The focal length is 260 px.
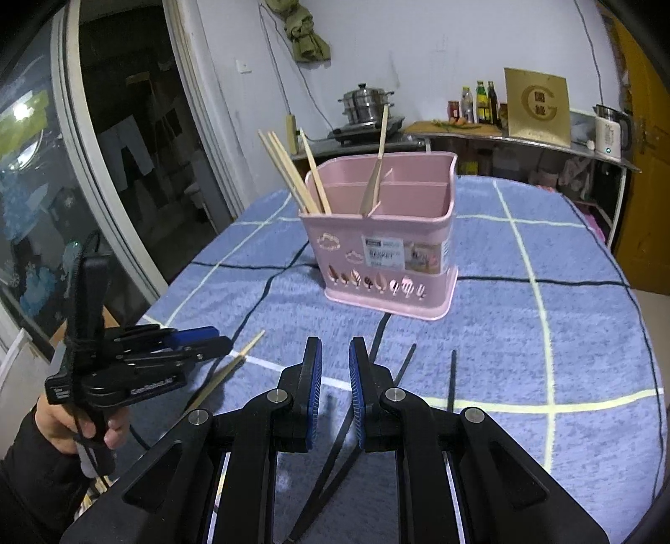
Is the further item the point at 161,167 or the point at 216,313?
the point at 161,167

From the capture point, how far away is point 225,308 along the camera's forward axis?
1.098 ft

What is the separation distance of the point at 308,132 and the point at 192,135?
1.745 metres

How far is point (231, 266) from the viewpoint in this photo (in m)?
0.424

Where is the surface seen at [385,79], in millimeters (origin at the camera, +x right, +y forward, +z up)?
(308, 1163, 1196)

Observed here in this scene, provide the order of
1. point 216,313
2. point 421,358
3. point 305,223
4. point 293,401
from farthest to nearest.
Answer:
point 216,313 → point 305,223 → point 421,358 → point 293,401

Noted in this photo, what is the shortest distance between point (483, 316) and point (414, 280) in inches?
3.23

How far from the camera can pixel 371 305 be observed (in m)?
0.273

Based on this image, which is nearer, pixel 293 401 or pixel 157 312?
pixel 293 401

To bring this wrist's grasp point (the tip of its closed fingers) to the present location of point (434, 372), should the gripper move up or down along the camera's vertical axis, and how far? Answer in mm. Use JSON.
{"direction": "down", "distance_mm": 41}

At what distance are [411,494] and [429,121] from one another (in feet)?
4.581

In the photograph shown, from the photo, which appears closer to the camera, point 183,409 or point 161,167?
point 183,409

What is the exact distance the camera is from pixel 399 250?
8.39 inches

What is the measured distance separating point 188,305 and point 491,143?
1474mm

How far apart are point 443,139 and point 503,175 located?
38.1 centimetres

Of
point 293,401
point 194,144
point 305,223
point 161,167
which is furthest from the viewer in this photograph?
point 161,167

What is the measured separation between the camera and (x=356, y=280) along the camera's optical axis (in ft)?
0.882

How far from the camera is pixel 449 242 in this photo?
0.200 m

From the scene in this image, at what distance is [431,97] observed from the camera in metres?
1.118

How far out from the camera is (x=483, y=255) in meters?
0.291

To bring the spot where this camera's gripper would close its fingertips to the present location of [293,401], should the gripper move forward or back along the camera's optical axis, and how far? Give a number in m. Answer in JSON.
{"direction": "back", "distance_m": 0.051}

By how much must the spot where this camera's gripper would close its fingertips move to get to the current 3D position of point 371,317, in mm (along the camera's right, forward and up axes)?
(38, 133, -1)

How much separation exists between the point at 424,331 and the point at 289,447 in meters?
0.195

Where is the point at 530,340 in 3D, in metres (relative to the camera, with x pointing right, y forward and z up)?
(0.183, 0.184, -0.055)

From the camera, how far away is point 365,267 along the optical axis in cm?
24.8

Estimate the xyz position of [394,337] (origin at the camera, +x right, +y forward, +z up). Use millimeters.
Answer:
(58, 237, -54)

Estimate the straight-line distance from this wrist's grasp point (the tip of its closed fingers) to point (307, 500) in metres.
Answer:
0.127
